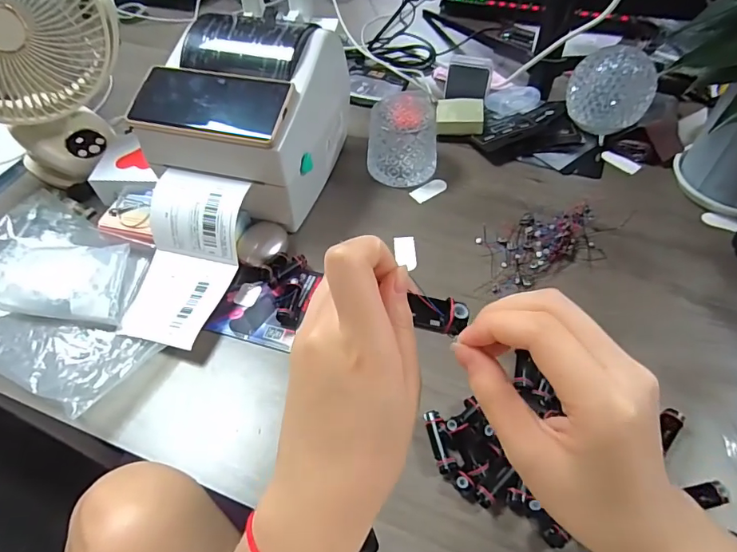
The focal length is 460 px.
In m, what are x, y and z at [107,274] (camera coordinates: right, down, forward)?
(-0.272, -0.002, 0.484)

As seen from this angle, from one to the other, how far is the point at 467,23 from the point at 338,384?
874 mm

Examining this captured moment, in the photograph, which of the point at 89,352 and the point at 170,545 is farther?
the point at 89,352

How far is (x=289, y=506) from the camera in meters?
0.200

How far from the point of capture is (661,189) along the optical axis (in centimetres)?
57.3

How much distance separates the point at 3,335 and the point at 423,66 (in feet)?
2.270

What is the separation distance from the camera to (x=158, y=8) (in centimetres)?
95.4

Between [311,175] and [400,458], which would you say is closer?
[400,458]

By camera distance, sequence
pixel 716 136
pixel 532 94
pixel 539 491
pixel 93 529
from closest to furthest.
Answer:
pixel 539 491
pixel 93 529
pixel 716 136
pixel 532 94

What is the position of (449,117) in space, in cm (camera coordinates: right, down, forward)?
(11.3, -22.0, 64.4)

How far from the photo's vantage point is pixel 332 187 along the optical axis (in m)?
0.608

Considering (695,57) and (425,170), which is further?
(425,170)

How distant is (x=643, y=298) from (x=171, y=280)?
495 millimetres

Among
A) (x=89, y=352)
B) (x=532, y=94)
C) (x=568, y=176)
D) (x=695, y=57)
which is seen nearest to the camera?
(x=695, y=57)

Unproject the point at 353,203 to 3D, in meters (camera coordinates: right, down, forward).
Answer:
(-0.019, -0.093, 0.590)

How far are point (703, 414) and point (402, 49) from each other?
0.672 m

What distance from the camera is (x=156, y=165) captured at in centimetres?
50.5

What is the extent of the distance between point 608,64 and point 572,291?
0.298 metres

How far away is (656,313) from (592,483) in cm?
35.5

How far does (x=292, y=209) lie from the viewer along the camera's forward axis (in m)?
0.515

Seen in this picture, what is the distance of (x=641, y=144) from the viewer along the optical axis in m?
0.595

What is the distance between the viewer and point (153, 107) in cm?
46.8

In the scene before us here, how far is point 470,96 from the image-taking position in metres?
0.678
